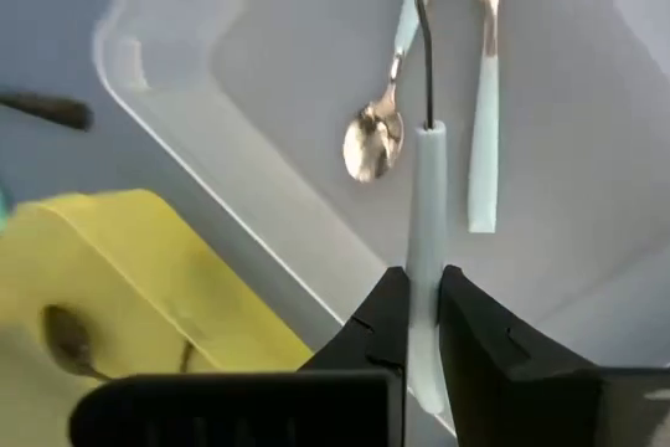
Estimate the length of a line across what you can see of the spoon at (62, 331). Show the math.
True size ≈ 5.7 cm
Edge pixels: (50, 306), (86, 376)
Size in pixels = √((86 - 50)² + (376 - 306)²) = 79 px
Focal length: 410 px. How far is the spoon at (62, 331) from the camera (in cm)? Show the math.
Depth = focal length × true size / size in pixels = 410 × 5.7 / 79 = 29.6 cm
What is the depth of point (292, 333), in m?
0.263
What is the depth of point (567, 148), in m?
0.204
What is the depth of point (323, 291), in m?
0.187
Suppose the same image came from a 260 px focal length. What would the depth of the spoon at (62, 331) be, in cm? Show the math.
Depth = focal length × true size / size in pixels = 260 × 5.7 / 79 = 18.8 cm
